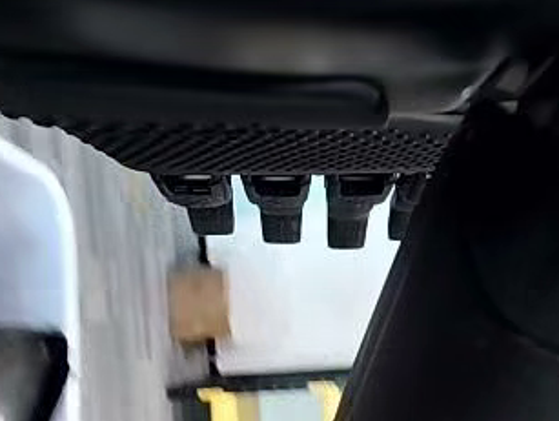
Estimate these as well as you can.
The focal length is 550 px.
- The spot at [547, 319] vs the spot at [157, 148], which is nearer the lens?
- The spot at [547, 319] is nearer the lens.
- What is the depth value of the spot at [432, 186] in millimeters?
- It's about 60 millimeters away.
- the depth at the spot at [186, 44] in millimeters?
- 54 millimeters from the camera.
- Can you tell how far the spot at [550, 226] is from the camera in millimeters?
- 49 millimeters.
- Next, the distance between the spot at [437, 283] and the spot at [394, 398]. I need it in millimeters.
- Close to 15 millimeters.
